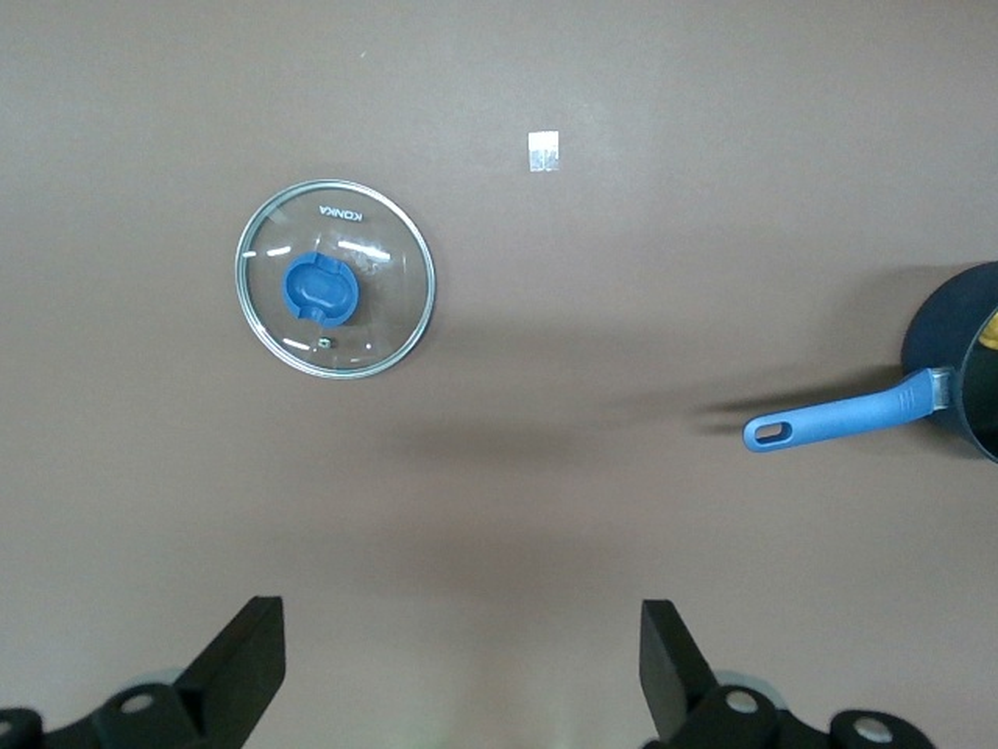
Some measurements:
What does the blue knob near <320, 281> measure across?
roughly 6.4cm
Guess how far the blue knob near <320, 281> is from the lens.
roughly 49.6cm
